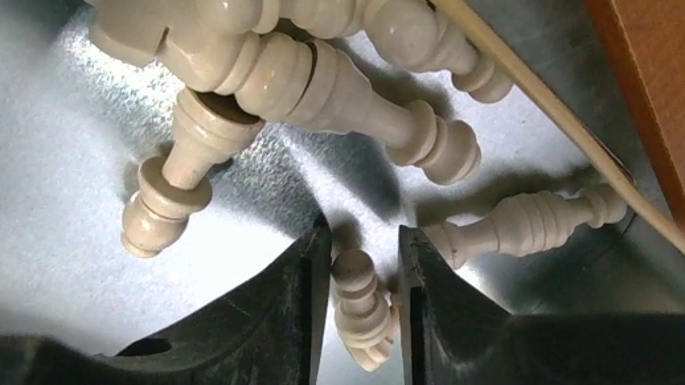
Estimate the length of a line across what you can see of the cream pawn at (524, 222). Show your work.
Actual size ~ 1.5 cm
Edge pixels: (518, 194), (532, 251)
Size in pixels = sqrt((532 - 518)**2 + (251 - 194)**2) = 59 px
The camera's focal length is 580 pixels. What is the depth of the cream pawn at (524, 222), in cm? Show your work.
Depth = focal length * actual size / size in pixels = 580 * 1.5 / 59 = 14.7 cm
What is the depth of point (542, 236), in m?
0.152
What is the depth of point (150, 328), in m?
0.155
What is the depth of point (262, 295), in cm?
9.5
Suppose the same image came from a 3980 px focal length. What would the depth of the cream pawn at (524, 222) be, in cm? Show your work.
Depth = focal length * actual size / size in pixels = 3980 * 1.5 / 59 = 101.2 cm
